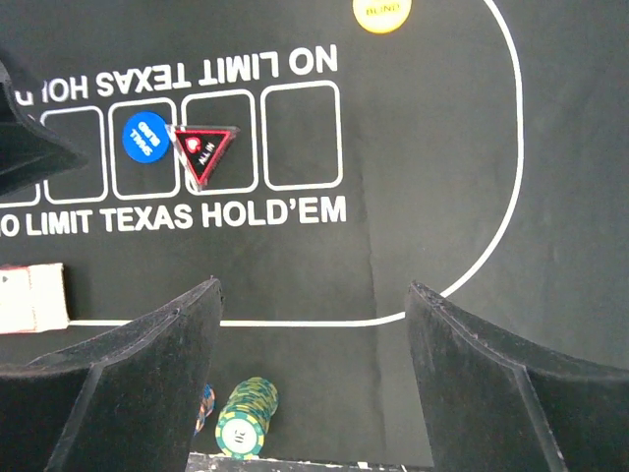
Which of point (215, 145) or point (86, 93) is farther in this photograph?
point (86, 93)

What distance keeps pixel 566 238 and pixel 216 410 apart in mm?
355

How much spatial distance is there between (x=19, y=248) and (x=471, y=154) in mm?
461

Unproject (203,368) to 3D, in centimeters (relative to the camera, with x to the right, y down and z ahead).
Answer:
(-3.7, 4.3, 12.9)

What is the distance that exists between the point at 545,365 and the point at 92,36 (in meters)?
0.464

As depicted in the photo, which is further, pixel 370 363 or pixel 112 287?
pixel 112 287

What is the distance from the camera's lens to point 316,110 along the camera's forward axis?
34.7cm

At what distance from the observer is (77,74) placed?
38.4 centimetres

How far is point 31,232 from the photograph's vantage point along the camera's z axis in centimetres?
40.0

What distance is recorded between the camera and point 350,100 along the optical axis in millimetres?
342

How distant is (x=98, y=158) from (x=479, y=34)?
14.67 inches

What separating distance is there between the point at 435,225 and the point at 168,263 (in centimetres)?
25.5

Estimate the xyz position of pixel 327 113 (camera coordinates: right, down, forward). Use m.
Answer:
(0.011, -0.113, 0.346)

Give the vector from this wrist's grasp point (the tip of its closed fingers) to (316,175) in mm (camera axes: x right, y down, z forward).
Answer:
(3, -78, 201)

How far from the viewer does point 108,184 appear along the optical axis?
1.259ft

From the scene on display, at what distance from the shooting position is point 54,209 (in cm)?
39.5

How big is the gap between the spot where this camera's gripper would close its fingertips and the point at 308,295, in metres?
0.210

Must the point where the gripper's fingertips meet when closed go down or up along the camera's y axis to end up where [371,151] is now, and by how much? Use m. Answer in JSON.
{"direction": "up", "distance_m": 0.098}

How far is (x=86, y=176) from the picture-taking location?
38.7cm

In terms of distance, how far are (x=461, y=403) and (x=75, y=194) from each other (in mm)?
418

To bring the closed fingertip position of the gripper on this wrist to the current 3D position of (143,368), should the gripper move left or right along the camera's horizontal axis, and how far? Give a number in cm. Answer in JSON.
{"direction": "left", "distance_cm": 3.6}

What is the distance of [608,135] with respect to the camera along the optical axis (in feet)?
1.018

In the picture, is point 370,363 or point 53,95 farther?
point 53,95

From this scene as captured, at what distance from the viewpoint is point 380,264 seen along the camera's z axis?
1.131 ft

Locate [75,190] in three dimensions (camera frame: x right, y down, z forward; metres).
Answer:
(-0.245, -0.051, 0.390)
